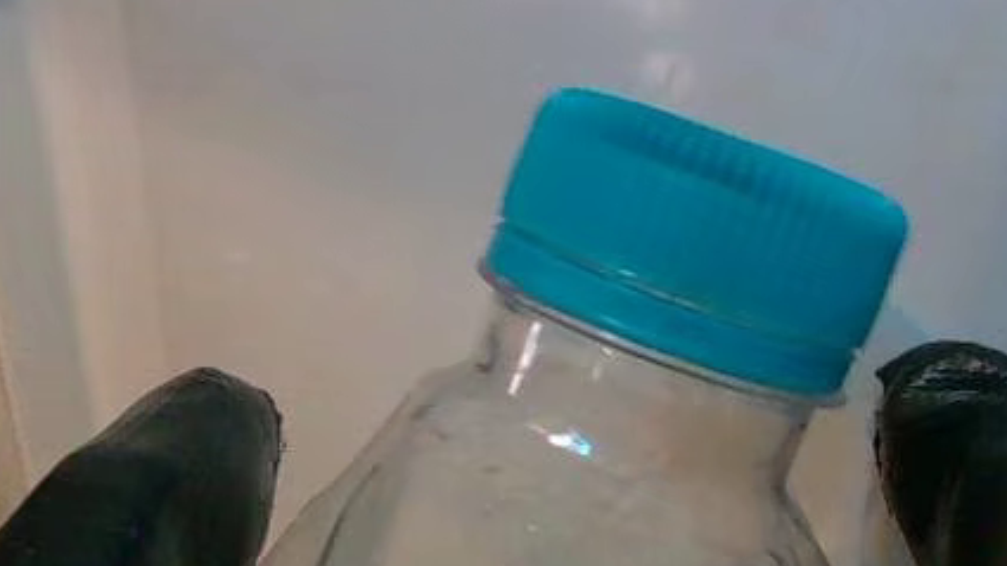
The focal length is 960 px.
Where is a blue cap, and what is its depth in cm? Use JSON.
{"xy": [695, 235], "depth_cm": 7.4}
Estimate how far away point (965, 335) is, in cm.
10.8
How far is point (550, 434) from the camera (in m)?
0.084
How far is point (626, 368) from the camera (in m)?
0.080
